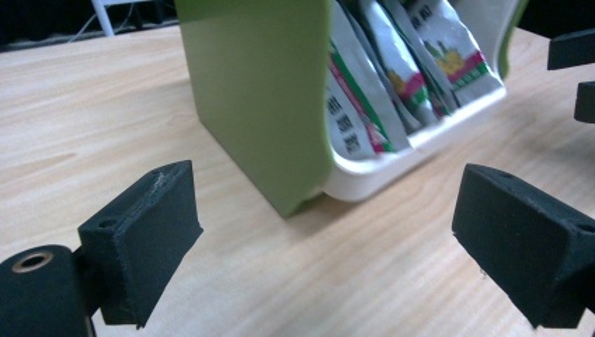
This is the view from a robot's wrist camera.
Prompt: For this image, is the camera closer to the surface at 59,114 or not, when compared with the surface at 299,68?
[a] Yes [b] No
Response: b

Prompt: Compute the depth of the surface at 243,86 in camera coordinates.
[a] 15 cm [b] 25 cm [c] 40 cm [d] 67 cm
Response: a

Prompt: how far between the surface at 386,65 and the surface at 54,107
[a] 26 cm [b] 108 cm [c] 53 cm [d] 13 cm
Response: a

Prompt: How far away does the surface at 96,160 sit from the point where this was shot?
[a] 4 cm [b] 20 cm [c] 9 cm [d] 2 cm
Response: b

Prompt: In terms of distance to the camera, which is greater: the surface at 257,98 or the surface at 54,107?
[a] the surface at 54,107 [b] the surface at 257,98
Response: a

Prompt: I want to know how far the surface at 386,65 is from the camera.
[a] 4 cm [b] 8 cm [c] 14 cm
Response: c

